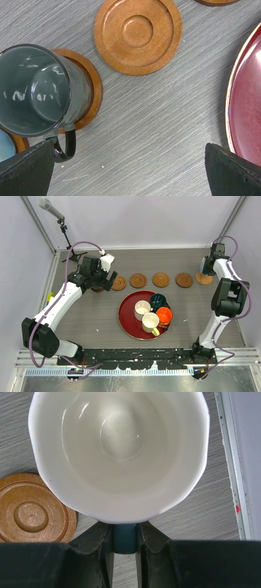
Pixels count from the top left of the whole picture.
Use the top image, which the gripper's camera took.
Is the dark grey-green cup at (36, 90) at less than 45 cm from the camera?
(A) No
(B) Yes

B

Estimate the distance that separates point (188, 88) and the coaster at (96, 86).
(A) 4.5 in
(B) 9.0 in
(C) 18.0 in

A

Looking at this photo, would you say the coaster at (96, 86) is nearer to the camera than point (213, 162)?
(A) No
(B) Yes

A

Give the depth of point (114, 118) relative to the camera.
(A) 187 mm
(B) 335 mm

B

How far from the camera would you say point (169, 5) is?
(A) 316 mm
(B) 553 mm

A

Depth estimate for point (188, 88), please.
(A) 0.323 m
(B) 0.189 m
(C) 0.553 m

A

